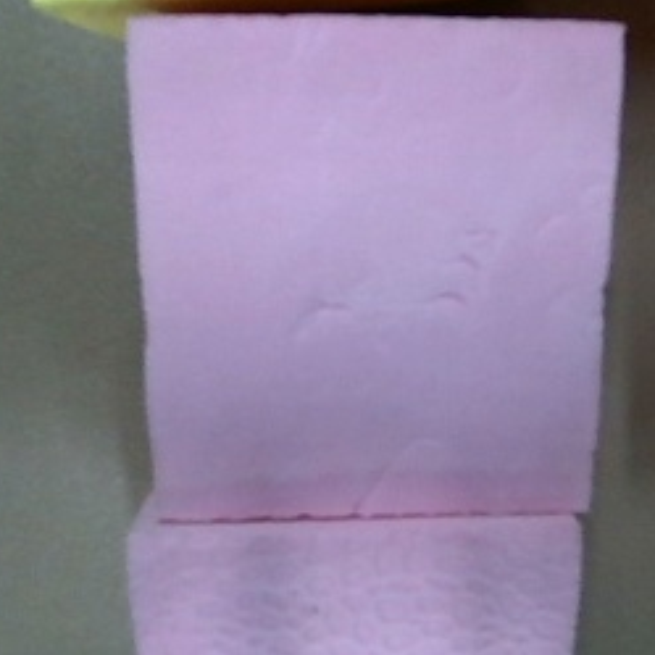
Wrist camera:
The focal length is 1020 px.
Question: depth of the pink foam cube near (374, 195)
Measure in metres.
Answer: Close to 0.123 metres.

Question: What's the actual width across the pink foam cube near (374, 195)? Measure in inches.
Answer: Close to 2.2 inches.

